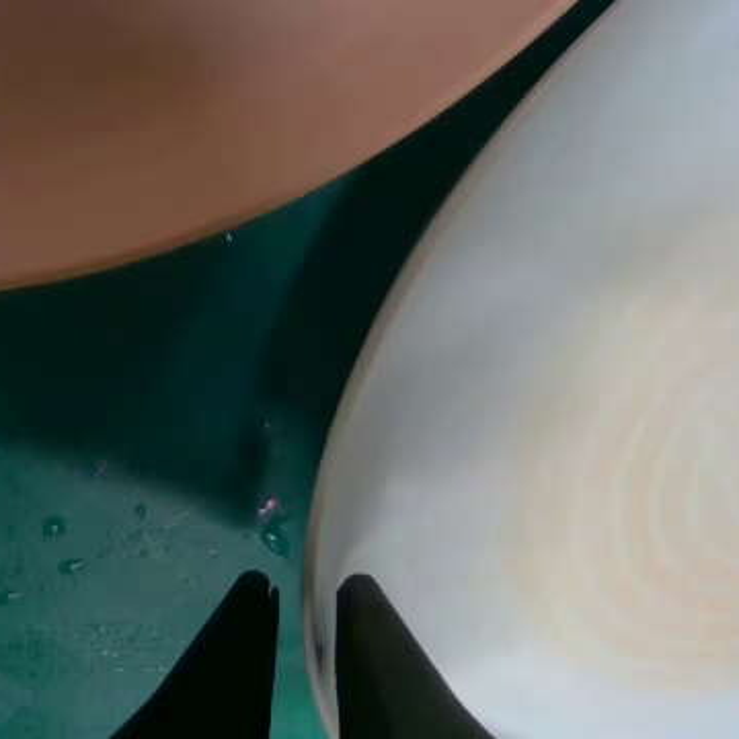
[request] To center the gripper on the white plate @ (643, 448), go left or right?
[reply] right
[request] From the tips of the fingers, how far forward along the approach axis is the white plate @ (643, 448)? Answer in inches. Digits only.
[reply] 0.9
